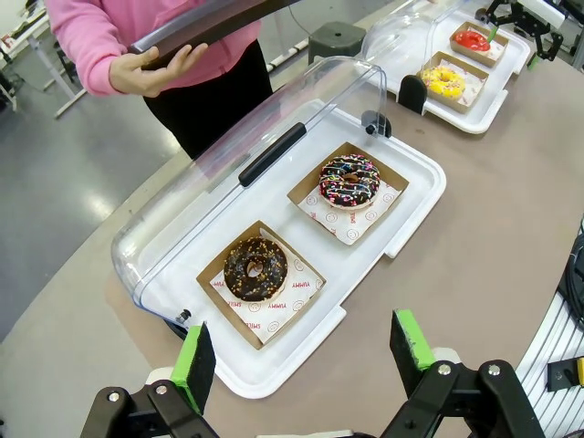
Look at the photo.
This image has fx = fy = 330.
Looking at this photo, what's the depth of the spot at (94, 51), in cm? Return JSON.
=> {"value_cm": 39.7}
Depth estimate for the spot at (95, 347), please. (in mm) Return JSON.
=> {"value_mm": 1362}
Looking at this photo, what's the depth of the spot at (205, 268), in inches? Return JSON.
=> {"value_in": 18.5}
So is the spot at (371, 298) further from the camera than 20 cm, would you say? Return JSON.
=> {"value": true}
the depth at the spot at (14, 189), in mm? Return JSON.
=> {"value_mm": 2012}
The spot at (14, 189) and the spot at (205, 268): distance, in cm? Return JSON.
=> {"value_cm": 267.1}
